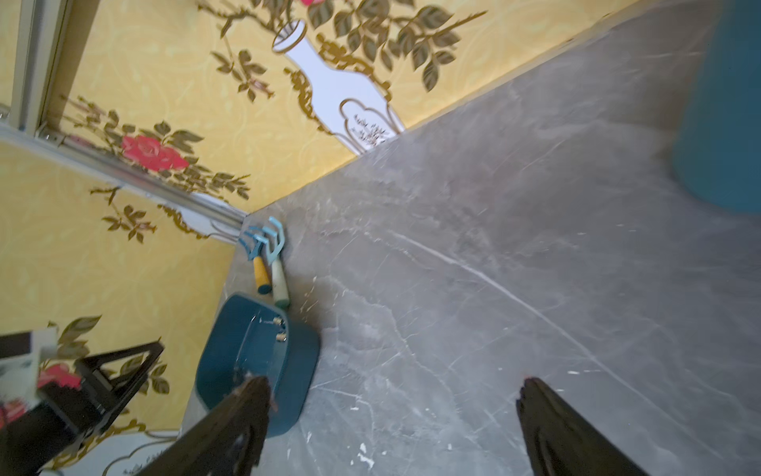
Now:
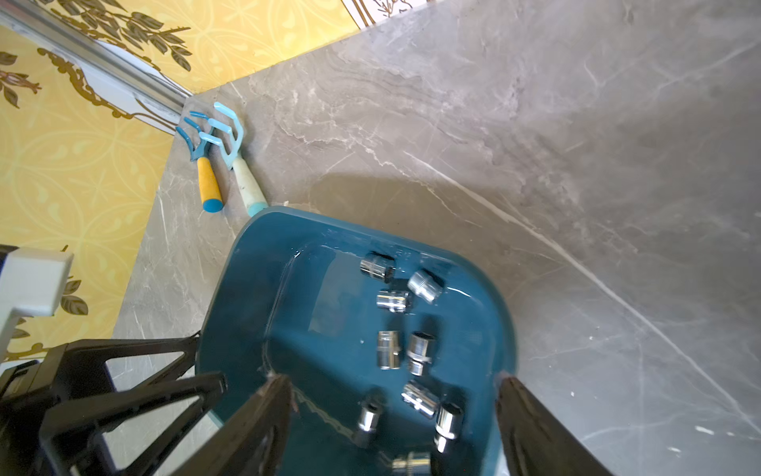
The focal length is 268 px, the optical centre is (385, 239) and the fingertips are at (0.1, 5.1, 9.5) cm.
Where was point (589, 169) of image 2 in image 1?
[493, 223]
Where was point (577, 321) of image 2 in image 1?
[497, 319]
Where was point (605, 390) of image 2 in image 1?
[517, 361]
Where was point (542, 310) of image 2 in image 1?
[476, 317]
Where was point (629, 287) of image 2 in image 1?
[522, 291]
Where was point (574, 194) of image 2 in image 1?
[486, 239]
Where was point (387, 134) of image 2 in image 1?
[376, 221]
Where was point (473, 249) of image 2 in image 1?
[433, 286]
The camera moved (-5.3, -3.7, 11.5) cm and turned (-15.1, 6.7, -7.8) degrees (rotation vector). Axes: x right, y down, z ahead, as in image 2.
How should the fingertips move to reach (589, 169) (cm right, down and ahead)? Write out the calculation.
In image 1: (493, 223)
Lens distortion: small
With the camera's turn undone = (493, 223) rotated by (15.1, -6.7, 7.8) degrees = (468, 165)
Shift in x = 468 - 589 = -121 px
Pixels from centre = 468 - 385 = 83 px
Depth = (focal length * move right - pixels from centre * move ahead) / shift = (268 * (-5.3) - 83 * 11.5) / (-121) = (-1420.4 - 954.5) / (-121) = -2374.9 / (-121) = 19.6 cm
Right of the camera ≈ 14.9 cm
Down from the camera ≈ -4.8 cm
From the fingertips = (right, down, depth) - fingertips = (14.9, -4.8, 19.6) - (0.1, 5.1, 9.5) = (14.8, -9.9, 10.1) cm
Between the fingers? no
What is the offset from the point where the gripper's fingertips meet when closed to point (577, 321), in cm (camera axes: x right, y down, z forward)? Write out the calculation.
In image 1: (497, 319)
Lens distortion: small
With the camera's turn undone = (497, 319) rotated by (15.1, -6.7, 7.8) degrees = (451, 256)
Shift in x = 451 - 577 = -126 px
Pixels from centre = 451 - 385 = 66 px
Depth = (focal length * move right - pixels from centre * move ahead) / shift = (268 * (-5.3) - 66 * 11.5) / (-126) = (-1420.4 - 759) / (-126) = -2179.4 / (-126) = 17.3 cm
Right of the camera ≈ 12.4 cm
Down from the camera ≈ 4.9 cm
From the fingertips = (right, down, depth) - fingertips = (12.4, 4.9, 17.3) - (0.1, 5.1, 9.5) = (12.3, -0.2, 7.8) cm
Between the fingers? no
